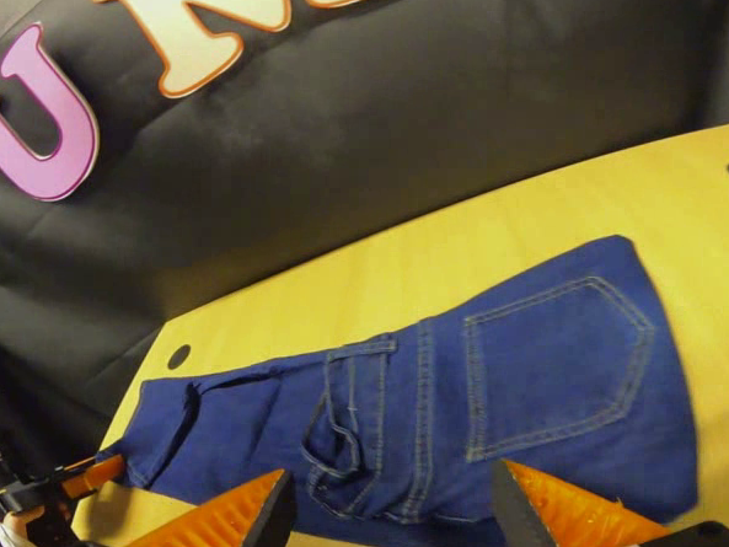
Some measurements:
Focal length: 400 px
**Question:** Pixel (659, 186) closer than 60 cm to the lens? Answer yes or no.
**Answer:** yes

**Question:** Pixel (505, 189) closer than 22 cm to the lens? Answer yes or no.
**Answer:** no

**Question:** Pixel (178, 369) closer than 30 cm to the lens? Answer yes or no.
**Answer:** no

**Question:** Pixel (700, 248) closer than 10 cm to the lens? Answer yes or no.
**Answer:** no

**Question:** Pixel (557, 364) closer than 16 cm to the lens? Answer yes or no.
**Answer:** no

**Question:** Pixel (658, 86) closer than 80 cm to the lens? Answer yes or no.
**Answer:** yes

